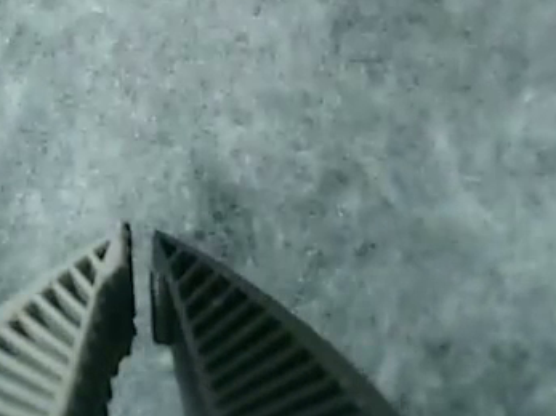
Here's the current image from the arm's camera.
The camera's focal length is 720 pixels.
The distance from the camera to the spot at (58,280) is eleven centimetres.
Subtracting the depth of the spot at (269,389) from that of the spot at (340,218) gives six centimetres.
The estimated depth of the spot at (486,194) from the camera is fifteen centimetres.
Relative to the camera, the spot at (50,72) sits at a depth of fifteen centimetres.
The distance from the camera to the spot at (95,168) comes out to fifteen centimetres.
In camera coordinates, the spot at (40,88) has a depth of fifteen centimetres.
